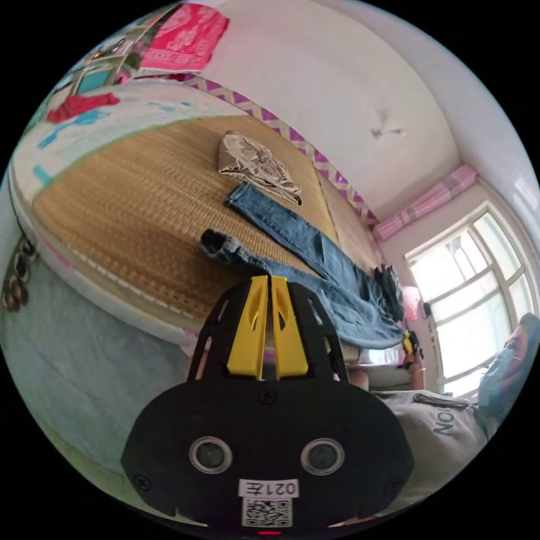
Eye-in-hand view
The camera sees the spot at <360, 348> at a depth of 49 cm.
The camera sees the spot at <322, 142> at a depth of 150 cm.
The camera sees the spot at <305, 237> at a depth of 55 cm.
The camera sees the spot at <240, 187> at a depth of 43 cm.
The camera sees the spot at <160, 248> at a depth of 23 cm.
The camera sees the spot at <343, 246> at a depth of 83 cm.
